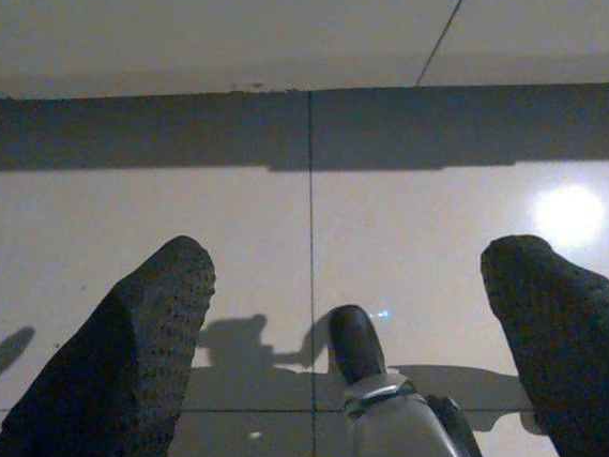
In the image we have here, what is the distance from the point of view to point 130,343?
0.065 meters

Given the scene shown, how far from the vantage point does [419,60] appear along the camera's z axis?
0.518m

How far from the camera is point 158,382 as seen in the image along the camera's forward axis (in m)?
0.072

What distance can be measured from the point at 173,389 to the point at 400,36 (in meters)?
0.465

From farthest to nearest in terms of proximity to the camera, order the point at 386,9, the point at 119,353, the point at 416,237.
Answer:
the point at 416,237, the point at 386,9, the point at 119,353

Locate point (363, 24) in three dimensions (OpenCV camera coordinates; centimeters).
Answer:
(5.9, -20.7, 43.4)

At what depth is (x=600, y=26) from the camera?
43.5 centimetres

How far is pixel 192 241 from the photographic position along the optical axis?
0.316ft

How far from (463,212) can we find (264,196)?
0.299m

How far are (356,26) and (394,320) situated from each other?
397 mm

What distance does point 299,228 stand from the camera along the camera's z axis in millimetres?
651

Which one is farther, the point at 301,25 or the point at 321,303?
the point at 321,303

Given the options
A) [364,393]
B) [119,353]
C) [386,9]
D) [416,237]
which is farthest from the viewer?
[416,237]

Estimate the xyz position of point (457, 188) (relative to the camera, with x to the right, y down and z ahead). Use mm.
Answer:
(228, -59, 639)

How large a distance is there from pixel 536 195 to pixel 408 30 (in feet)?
1.125

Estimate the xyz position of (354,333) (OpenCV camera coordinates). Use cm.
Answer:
(6.7, 14.1, 57.9)

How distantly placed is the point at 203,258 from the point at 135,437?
0.132ft

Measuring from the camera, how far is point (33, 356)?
650 mm

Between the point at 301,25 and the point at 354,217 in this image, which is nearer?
the point at 301,25

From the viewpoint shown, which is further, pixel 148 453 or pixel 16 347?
pixel 16 347

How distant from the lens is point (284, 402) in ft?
2.040

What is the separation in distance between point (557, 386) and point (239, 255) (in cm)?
59.9

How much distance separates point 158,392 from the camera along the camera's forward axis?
7.2cm
